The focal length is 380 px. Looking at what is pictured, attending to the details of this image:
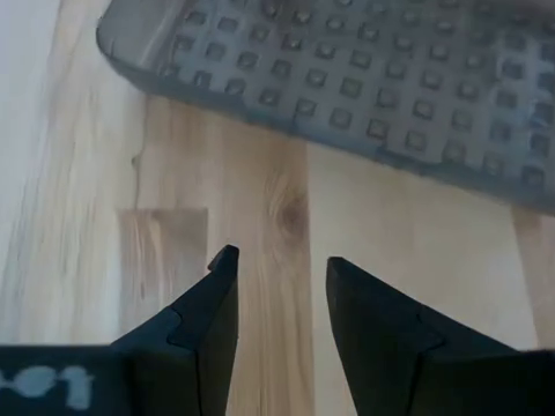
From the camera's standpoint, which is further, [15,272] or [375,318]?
[15,272]

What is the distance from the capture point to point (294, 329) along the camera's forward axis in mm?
150

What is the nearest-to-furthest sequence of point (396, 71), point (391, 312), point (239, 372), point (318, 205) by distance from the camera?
point (391, 312)
point (239, 372)
point (318, 205)
point (396, 71)

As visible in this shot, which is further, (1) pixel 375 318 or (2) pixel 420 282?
(2) pixel 420 282

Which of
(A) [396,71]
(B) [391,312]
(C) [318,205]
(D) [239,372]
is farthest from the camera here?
(A) [396,71]

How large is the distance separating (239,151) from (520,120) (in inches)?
5.27

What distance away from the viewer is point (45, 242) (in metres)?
0.16

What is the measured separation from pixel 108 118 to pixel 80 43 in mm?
50

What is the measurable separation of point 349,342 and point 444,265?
3.54 inches

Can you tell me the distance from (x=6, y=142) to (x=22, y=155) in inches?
0.46

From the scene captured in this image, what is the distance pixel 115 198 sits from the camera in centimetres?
16.5

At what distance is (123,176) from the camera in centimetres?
16.8

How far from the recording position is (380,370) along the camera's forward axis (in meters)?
0.07

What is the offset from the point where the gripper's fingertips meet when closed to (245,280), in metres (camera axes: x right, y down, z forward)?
(-0.016, 0.010, 0.046)

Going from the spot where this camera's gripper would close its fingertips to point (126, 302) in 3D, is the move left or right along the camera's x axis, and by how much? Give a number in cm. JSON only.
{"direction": "left", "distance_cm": 6.5}

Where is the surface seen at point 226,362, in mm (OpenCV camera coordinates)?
(-12, 34, 82)

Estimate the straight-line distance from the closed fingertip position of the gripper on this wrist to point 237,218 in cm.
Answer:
6.0

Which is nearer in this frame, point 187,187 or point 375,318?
point 375,318

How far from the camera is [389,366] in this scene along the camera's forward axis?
70 mm

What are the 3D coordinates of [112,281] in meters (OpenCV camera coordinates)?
(-0.070, 0.031, 0.153)

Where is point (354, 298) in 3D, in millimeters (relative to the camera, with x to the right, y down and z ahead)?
(17, 20, 85)

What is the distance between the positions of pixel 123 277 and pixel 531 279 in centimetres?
17.0

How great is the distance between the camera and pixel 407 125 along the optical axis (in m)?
0.18

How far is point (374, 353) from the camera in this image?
7.6 centimetres

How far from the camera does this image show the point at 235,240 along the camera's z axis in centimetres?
16.1

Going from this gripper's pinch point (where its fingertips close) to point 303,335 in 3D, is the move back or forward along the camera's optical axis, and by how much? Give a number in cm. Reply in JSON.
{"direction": "forward", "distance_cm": 4.0}

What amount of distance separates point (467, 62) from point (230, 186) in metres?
0.14
